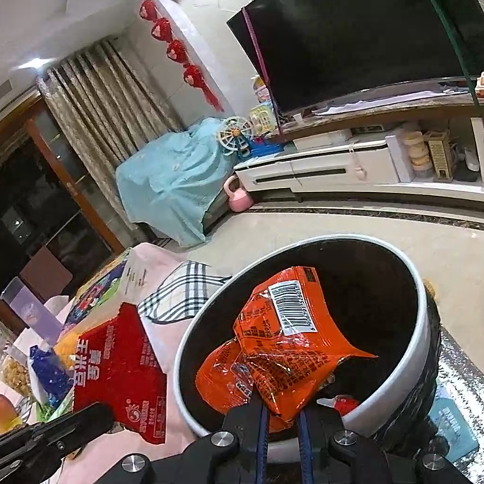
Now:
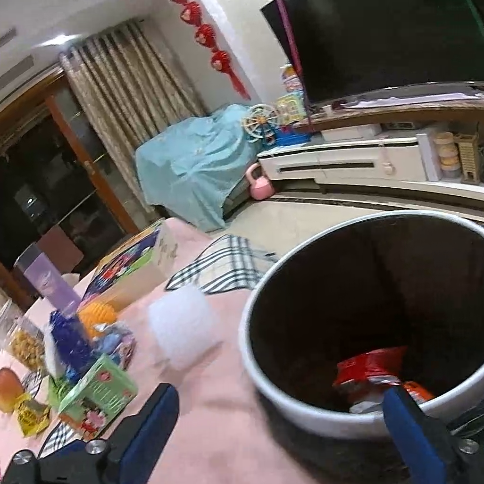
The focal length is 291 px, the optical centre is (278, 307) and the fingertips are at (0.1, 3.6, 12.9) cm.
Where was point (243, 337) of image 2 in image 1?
[175, 370]
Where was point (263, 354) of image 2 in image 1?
[192, 385]
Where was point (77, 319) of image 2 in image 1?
[53, 352]
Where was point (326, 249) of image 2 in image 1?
[263, 277]
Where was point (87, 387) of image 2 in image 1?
[63, 412]
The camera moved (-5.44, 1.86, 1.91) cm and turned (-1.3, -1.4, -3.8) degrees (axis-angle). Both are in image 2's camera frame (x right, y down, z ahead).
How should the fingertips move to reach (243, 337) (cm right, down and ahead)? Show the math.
In image 1: (175, 370)
Lens distortion: too large to triangulate
Depth ≈ 20.3 cm
Right of the camera = (x - centre x) * depth / focal length = (243 - 278) * 20.3 / 291 = -2.4 cm
Down from the camera = (y - centre y) * depth / focal length = (337 - 307) * 20.3 / 291 = 2.1 cm
From the fingertips = (right, down, depth) - fingertips = (-2.4, 2.1, 20.3) - (0.1, 3.6, 12.9) = (-2.5, -1.5, 7.4) cm
Between the fingers? no
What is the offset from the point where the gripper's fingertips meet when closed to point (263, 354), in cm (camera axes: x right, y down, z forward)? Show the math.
In image 1: (192, 385)
Lens distortion: too large to triangulate
Depth ≈ 21.2 cm
Right of the camera = (x - centre x) * depth / focal length = (263 - 278) * 21.2 / 291 = -1.1 cm
Down from the camera = (y - centre y) * depth / focal length = (354 - 307) * 21.2 / 291 = 3.4 cm
From the fingertips = (right, down, depth) - fingertips = (-1.1, 3.4, 21.2) - (0.1, 3.6, 12.9) = (-1.2, -0.2, 8.3) cm
Between the fingers? no
